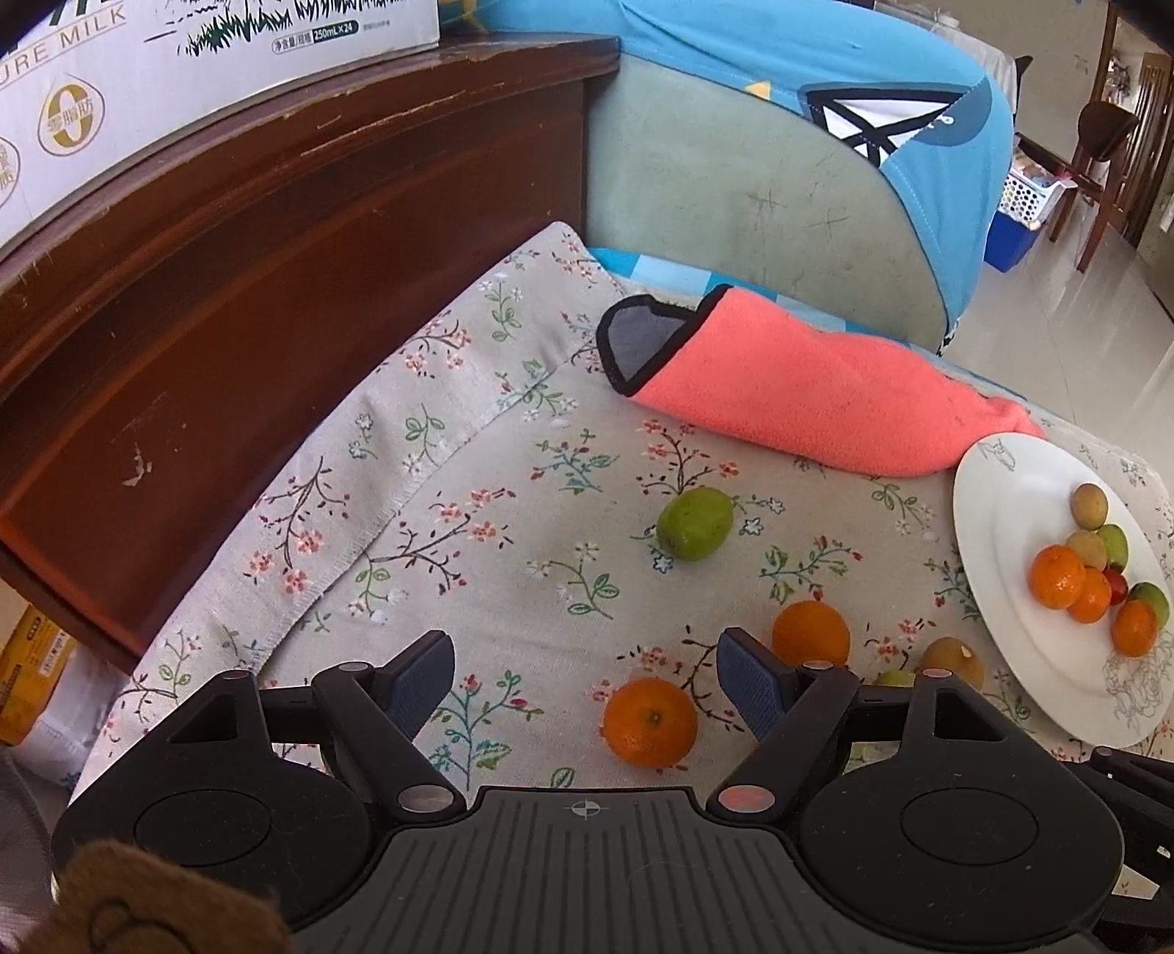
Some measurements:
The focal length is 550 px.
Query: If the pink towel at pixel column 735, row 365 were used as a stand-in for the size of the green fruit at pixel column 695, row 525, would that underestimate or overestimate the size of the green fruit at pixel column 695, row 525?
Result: overestimate
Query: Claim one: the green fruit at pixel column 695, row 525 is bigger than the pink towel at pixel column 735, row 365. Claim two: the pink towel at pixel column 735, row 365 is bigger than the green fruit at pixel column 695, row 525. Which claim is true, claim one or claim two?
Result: claim two
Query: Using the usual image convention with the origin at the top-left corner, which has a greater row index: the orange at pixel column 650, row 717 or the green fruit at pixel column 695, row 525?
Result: the orange
